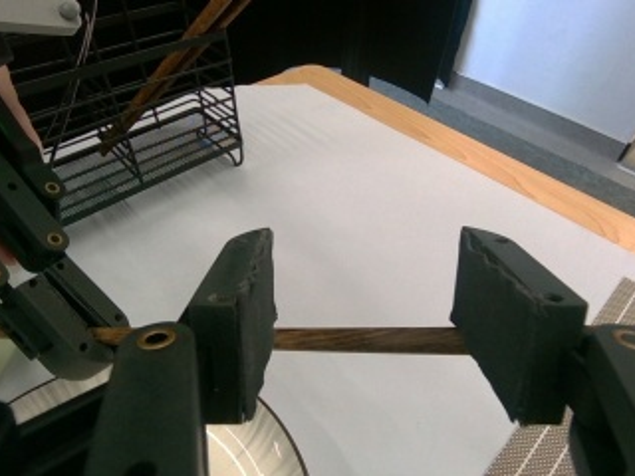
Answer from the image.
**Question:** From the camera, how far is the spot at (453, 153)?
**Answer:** 47.3 centimetres

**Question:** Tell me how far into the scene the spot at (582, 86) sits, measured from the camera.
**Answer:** 152.2 centimetres

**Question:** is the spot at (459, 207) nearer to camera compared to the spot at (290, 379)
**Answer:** no

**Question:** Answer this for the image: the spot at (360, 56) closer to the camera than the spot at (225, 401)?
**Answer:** no

